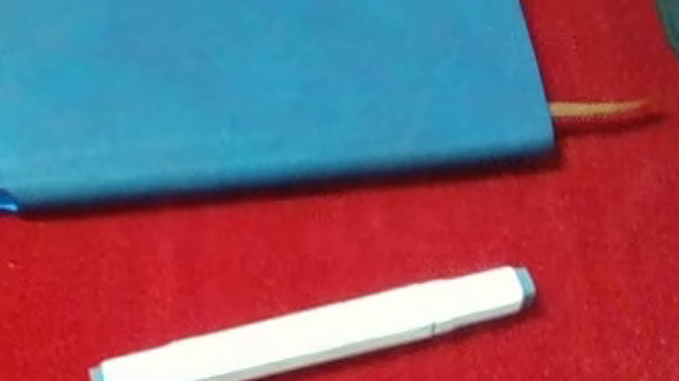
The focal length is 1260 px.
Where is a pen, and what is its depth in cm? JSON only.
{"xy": [313, 334], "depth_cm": 41.7}
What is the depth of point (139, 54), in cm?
47.5
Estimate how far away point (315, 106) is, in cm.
46.0
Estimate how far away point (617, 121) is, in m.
0.467
